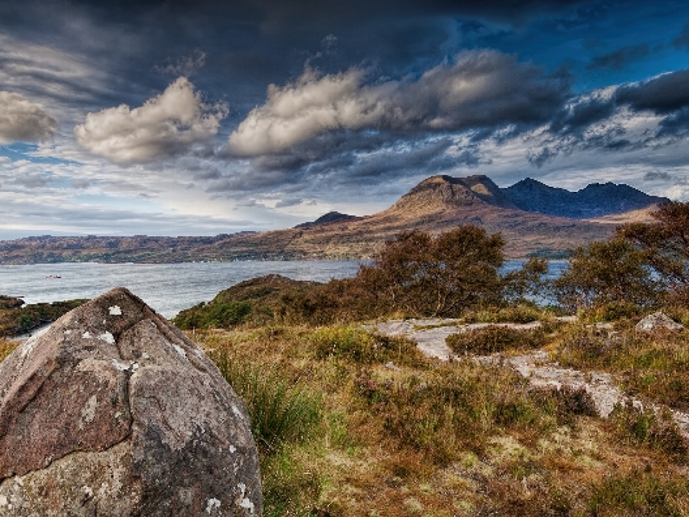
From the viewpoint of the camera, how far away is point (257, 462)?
410cm

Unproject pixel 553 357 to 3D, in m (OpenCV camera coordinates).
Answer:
(6.40, 3.02, 12.12)

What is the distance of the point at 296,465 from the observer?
18.5 ft

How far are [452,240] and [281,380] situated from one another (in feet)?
100

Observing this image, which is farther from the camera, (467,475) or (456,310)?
(456,310)

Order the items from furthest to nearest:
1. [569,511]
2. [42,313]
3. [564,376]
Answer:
[42,313] > [564,376] > [569,511]

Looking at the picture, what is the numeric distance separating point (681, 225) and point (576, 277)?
742 cm

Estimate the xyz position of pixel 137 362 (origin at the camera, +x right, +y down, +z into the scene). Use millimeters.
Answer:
(-2007, 1012, 3936)

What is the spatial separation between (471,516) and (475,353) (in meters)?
9.27

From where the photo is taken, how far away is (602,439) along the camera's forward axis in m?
6.99

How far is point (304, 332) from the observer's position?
17.0 meters

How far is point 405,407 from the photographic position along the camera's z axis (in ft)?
25.3

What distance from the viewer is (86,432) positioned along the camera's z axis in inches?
135

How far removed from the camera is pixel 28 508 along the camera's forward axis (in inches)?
131

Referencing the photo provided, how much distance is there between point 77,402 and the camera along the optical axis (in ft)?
11.6

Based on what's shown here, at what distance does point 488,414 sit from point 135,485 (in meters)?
6.30

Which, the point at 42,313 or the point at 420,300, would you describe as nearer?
the point at 420,300

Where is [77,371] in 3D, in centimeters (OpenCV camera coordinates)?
(-240, 102, 365)

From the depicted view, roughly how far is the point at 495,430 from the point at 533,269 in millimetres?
32601

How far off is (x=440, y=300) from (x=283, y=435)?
1204 inches

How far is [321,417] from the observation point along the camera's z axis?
726cm

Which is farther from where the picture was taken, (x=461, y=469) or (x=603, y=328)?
(x=603, y=328)

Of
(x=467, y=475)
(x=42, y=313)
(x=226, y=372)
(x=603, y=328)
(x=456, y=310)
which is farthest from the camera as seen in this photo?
(x=42, y=313)
